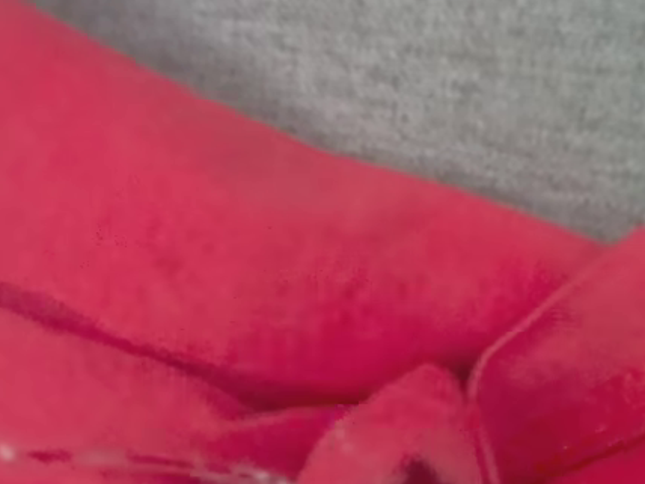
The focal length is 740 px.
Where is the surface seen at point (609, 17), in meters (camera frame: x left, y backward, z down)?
(-0.031, -0.081, -0.025)

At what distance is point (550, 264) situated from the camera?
0.263 ft

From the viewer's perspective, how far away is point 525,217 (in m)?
0.084

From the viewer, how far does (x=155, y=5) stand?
4.47 inches

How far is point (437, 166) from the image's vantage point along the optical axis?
92mm

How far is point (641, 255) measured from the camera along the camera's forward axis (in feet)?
0.248

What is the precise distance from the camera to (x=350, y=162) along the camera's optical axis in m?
0.097

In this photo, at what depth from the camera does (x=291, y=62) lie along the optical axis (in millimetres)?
103

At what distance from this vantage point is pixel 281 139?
10.1 cm

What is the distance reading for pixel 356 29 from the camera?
0.097m
